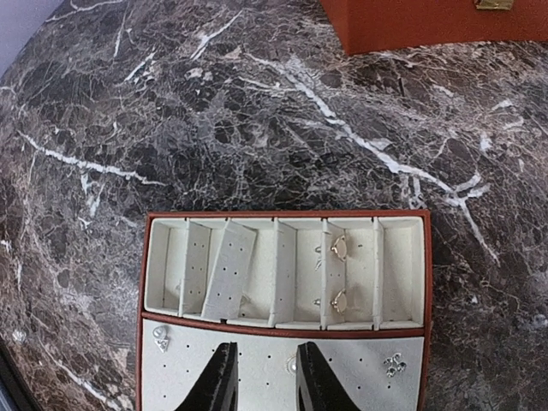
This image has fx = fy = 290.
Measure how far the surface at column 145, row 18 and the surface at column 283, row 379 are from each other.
36.4 cm.
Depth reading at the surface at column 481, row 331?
12.5 cm.
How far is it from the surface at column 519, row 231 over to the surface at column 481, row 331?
6.5 cm.
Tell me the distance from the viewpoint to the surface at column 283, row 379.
12.3 cm.
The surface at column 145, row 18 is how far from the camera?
27.1 cm.
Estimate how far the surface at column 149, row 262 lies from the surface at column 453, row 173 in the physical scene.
18.9 cm.
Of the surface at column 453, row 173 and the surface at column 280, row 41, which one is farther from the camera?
The surface at column 280, row 41.
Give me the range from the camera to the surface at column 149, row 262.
15.8 cm.
